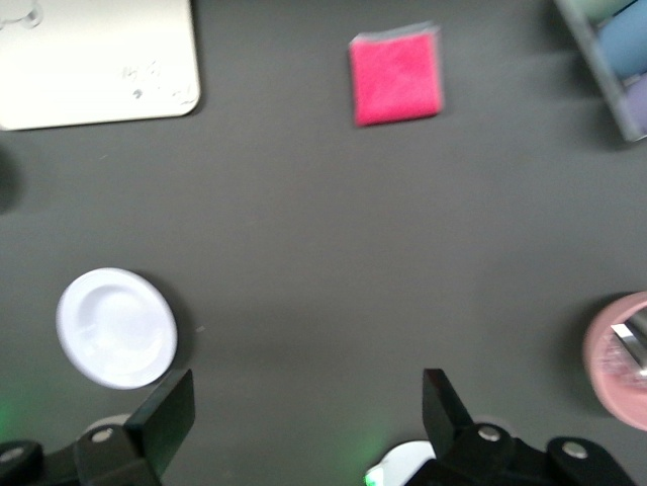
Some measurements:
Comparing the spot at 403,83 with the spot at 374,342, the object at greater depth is the spot at 374,342.
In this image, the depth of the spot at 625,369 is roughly 21.9 inches.
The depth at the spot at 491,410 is 25.0 inches.
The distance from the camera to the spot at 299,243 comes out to 24.9 inches.
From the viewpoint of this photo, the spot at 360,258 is 24.5 inches away.
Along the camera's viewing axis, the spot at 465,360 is 24.6 inches out.
